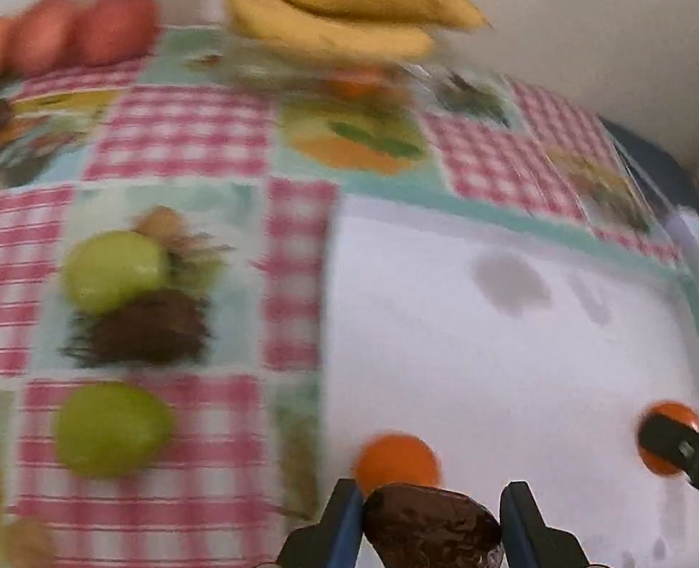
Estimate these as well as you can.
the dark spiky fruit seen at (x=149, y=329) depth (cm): 17.2
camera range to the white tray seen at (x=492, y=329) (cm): 23.9
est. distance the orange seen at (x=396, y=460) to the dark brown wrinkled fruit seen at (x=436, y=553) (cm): 6.6
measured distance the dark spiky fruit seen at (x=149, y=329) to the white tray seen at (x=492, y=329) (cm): 17.8
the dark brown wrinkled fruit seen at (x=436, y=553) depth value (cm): 9.2
